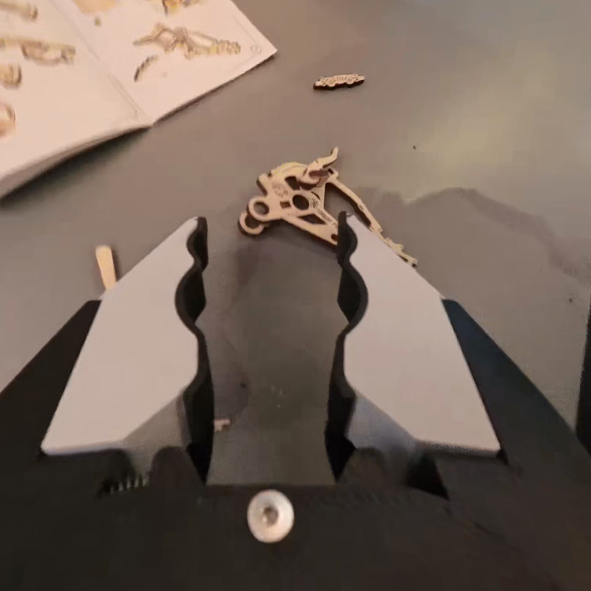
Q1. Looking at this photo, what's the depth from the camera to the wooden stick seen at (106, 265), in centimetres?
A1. Around 16.5 cm.

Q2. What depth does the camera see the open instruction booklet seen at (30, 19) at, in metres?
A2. Around 0.165 m.

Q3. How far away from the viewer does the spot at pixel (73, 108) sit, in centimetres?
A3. Around 16.2 cm.

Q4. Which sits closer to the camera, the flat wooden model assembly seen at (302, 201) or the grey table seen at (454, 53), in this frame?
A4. The flat wooden model assembly.

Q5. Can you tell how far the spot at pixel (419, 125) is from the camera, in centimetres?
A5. Around 22.6 cm.

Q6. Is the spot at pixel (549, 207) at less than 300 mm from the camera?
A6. Yes.

